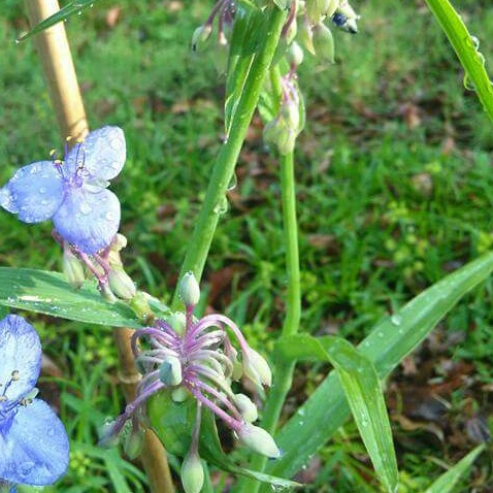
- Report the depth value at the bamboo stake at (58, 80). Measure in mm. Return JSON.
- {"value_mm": 394}
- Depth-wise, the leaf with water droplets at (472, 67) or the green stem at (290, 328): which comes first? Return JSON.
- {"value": "leaf with water droplets"}
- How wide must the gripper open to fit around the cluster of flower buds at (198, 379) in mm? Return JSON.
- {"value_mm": 61}
